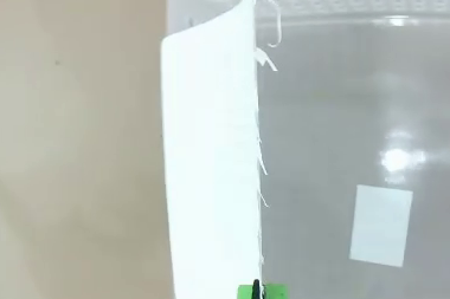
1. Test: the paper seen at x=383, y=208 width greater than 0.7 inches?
yes
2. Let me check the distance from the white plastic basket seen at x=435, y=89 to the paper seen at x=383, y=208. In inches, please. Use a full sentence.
From the white plastic basket seen at x=435, y=89 to the paper seen at x=383, y=208 it is 3 inches.
